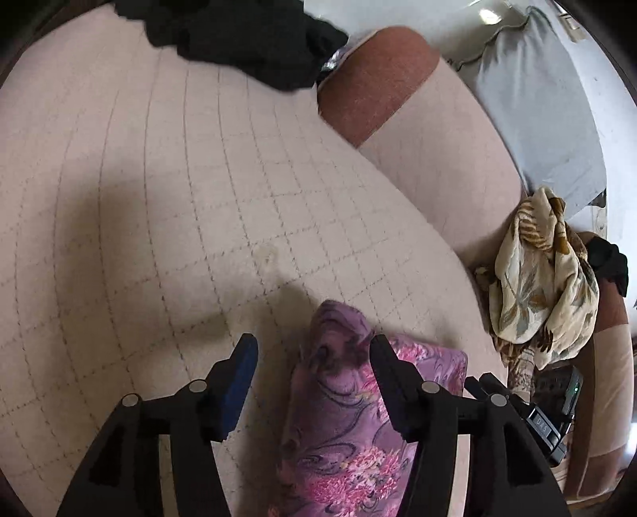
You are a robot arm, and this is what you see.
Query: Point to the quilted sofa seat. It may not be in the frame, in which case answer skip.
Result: column 179, row 207
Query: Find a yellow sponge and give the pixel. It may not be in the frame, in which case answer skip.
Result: skip
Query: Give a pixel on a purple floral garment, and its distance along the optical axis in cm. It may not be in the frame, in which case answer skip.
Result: column 342, row 421, 11.2cm
